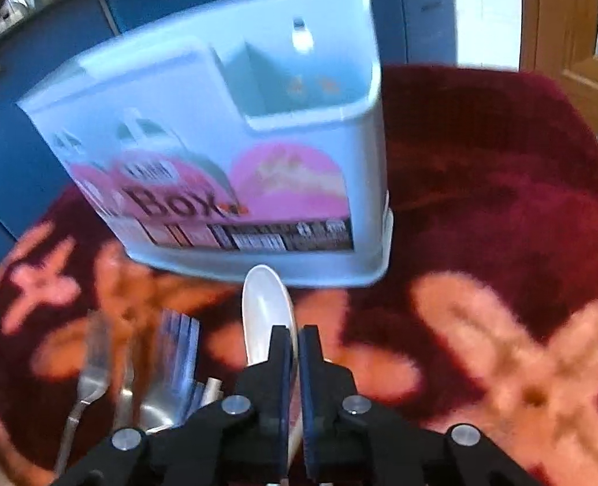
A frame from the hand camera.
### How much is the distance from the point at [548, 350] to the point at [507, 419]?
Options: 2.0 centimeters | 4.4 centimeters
4.4 centimeters

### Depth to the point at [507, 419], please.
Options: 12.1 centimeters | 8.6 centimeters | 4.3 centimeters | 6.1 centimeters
12.1 centimeters

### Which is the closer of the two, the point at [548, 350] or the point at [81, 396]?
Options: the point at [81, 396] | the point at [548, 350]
the point at [548, 350]

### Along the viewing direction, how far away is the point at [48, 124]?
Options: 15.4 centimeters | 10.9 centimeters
15.4 centimeters

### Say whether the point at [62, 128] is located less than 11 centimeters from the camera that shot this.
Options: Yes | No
No

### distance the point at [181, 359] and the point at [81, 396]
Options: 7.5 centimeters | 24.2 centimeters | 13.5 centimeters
7.5 centimeters

